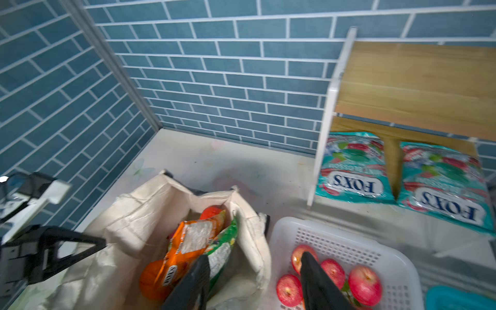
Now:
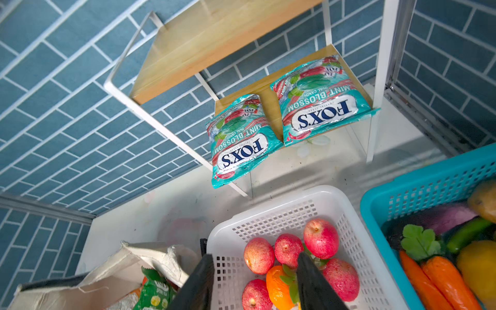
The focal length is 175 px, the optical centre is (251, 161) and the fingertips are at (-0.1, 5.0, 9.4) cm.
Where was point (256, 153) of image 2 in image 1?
[365, 192]
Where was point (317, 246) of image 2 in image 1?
[362, 290]
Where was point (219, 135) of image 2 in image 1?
[339, 155]
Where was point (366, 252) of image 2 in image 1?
out of view
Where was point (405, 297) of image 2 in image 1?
out of view
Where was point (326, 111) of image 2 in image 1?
[451, 205]
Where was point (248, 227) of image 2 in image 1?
[310, 235]
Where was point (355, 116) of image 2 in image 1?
[477, 227]
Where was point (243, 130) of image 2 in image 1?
[364, 166]
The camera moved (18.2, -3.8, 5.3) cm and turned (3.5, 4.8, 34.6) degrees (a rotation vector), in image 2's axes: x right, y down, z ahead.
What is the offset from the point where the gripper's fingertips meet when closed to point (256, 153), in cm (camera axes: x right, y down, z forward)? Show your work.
In image 1: (365, 192)
Lens distortion: small
Without the rotation = (365, 192) rotated by (-3.5, -4.8, -34.6) degrees = (347, 138)
Shift in x = 347 - 256 = 91 px
Pixels from centre = 347 - 251 = 96 px
Depth = (focal length · move right - pixels from centre · move ahead) / shift = (175 · 18.2 - 96 · 5.3) / 91 = (3185 - 508.8) / 91 = 2676.2 / 91 = 29.4 cm
Right of the camera = (x - centre x) · depth / focal length = (256 - 251) · 29.4 / 175 = 0.8 cm
Down from the camera = (y - centre y) · depth / focal length = (153 - 161) · 29.4 / 175 = -1.3 cm
Offset = (right, down, depth) - fingertips = (0.8, -1.3, 29.4) - (-0.1, 5.0, 9.4) = (0.9, -6.3, 20.0) cm
Between the fingers? no
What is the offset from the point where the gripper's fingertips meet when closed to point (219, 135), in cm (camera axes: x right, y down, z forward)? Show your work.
In image 1: (339, 155)
Lens distortion: small
Without the rotation = (339, 155) rotated by (-3.5, -4.8, -34.6) degrees = (307, 122)
Shift in x = 307 - 219 = 88 px
Pixels from centre = 307 - 251 = 56 px
Depth = (focal length · move right - pixels from centre · move ahead) / shift = (175 · 18.2 - 56 · 5.3) / 88 = (3185 - 296.8) / 88 = 2888.2 / 88 = 32.8 cm
Right of the camera ≈ -6.0 cm
Down from the camera ≈ -4.6 cm
Offset = (right, down, depth) - fingertips = (-6.0, -4.6, 32.8) - (-0.1, 5.0, 9.4) = (-5.9, -9.6, 23.4) cm
Between the fingers? no
